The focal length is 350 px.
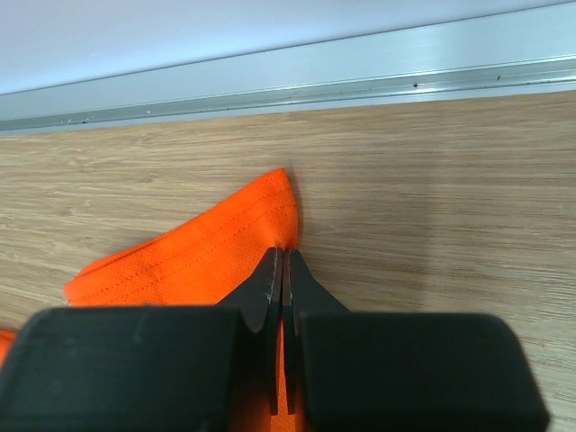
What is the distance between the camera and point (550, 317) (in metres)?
0.115

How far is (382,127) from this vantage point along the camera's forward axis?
14.0 centimetres

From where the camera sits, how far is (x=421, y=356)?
1.25 inches

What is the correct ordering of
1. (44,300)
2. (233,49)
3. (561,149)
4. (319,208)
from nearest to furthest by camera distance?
(561,149)
(319,208)
(233,49)
(44,300)

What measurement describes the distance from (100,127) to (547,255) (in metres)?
0.228

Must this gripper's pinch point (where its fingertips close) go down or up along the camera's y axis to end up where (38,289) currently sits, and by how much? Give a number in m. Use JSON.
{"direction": "down", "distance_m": 0.030}

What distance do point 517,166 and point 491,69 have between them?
0.037 meters

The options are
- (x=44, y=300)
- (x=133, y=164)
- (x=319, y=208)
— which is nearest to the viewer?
(x=319, y=208)

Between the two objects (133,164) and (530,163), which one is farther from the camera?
(133,164)

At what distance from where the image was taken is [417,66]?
0.137m

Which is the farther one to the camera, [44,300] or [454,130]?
[44,300]

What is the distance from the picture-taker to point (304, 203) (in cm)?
15.2

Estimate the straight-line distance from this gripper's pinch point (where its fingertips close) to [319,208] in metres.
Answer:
0.026

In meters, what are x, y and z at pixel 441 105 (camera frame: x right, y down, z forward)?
(0.057, -0.041, 0.132)

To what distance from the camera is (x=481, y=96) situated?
0.415ft

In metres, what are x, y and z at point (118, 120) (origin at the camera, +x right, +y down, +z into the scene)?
(-0.099, -0.055, 0.202)

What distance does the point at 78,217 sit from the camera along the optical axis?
0.212 metres

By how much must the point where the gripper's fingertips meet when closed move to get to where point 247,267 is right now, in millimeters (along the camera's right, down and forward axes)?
(-16, 5, 7)

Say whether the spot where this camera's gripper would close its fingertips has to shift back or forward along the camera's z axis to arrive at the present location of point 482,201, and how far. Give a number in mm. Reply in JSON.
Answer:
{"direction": "back", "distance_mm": 25}

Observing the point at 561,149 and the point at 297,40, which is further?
the point at 297,40

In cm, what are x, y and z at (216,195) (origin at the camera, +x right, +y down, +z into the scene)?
(-3.5, -1.0, 17.1)

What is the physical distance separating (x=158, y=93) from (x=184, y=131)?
31 millimetres

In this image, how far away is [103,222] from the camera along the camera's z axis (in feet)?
0.664

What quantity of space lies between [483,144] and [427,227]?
35 mm

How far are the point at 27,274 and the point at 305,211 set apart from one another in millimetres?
201

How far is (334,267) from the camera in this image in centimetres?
14.6

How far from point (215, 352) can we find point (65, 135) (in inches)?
9.40
